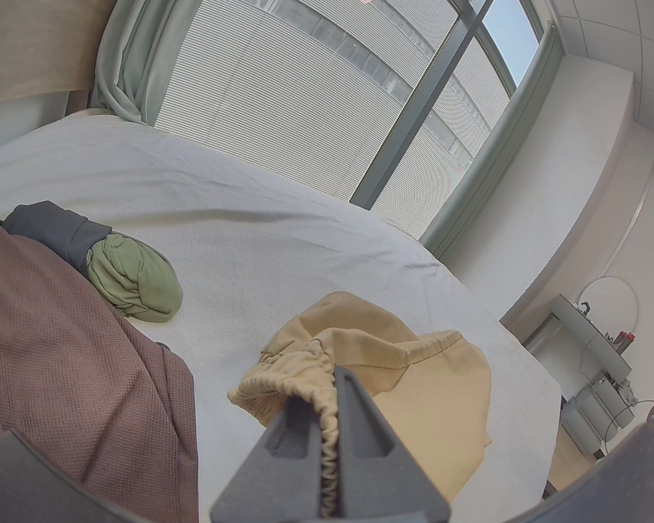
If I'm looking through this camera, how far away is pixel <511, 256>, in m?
1.624 metres

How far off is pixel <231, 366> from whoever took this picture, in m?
0.237 metres

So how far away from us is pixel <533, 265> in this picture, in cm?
148.3 centimetres

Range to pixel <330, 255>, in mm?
593 millimetres

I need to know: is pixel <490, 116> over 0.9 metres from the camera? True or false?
true

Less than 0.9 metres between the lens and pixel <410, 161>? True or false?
false

